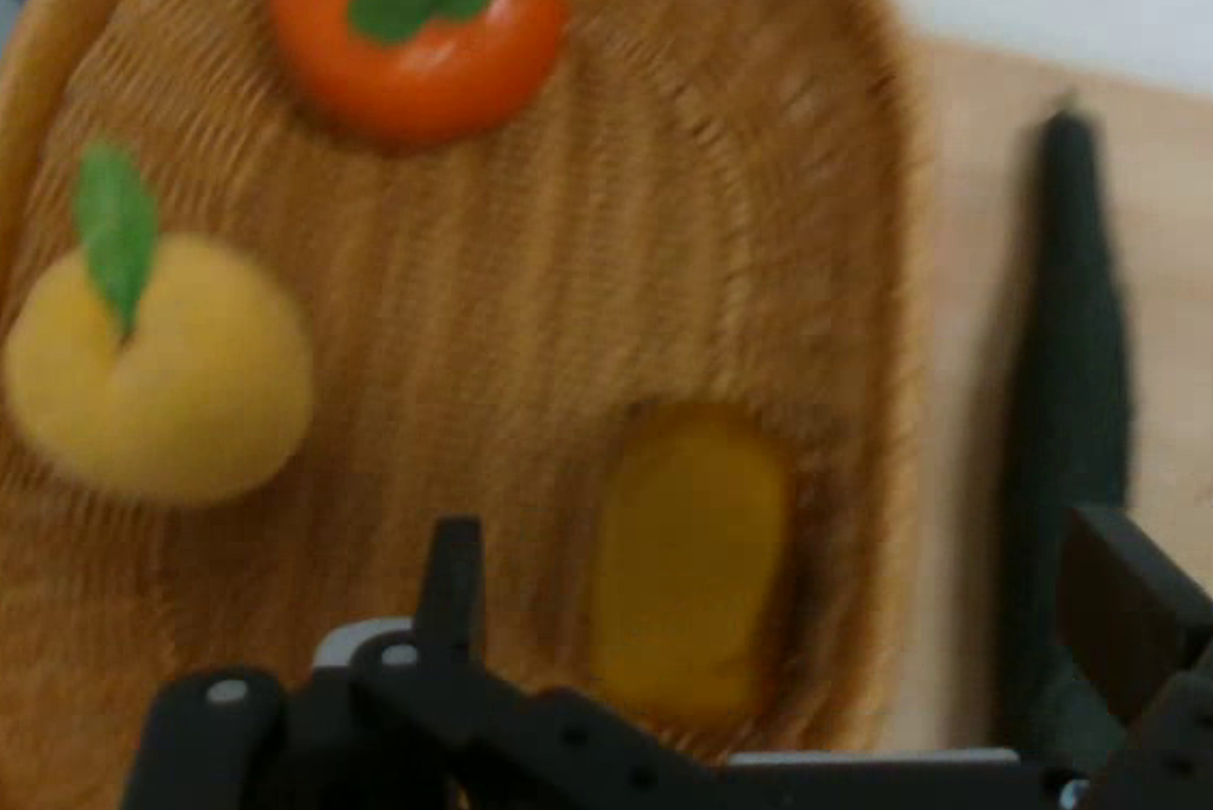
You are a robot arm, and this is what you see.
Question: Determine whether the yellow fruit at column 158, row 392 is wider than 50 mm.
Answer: Yes.

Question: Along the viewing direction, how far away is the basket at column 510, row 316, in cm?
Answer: 41.1 cm.

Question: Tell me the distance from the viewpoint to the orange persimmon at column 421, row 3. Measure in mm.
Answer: 385 mm.

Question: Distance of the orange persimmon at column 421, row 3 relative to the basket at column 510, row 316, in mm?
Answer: 97 mm.

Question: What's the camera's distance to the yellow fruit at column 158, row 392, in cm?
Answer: 34.3 cm.

